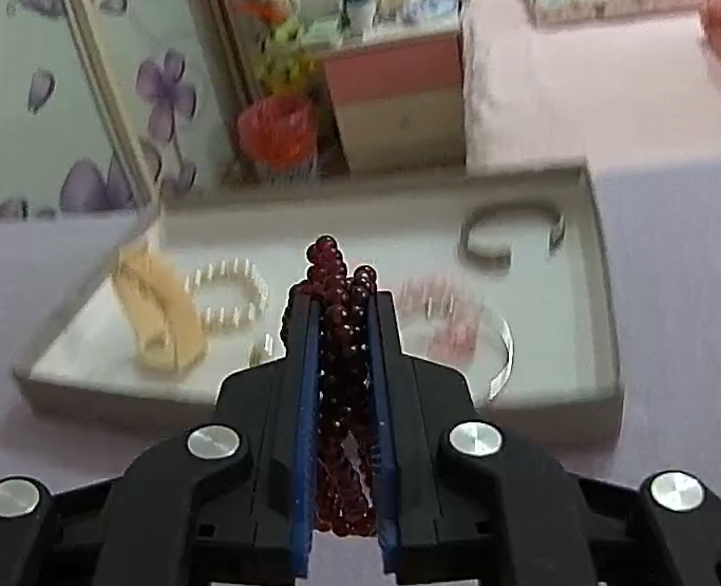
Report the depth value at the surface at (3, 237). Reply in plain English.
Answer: Somewhere near 59.0 cm.
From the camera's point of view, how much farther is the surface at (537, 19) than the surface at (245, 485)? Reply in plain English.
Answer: Approximately 156.7 cm.
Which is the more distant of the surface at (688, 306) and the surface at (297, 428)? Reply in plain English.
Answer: The surface at (688, 306) is further.
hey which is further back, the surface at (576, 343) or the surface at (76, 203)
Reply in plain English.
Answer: The surface at (76, 203).
